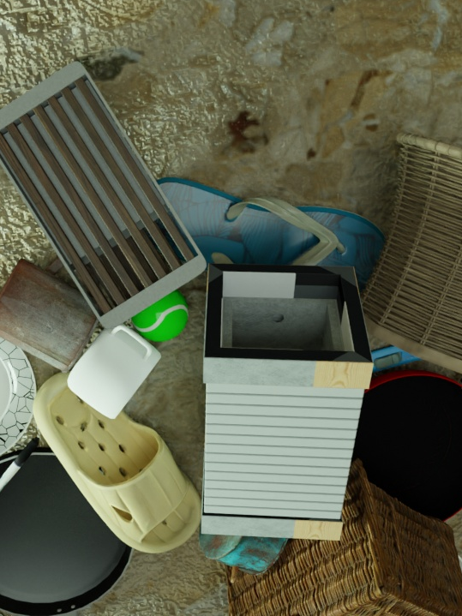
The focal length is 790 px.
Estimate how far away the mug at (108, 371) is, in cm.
85.8
